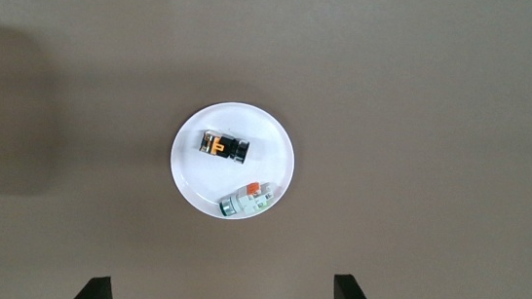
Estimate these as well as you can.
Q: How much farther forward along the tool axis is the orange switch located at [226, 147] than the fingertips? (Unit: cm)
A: It's 37.5 cm.
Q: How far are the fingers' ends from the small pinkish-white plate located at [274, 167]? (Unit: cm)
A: My estimate: 41.4 cm.
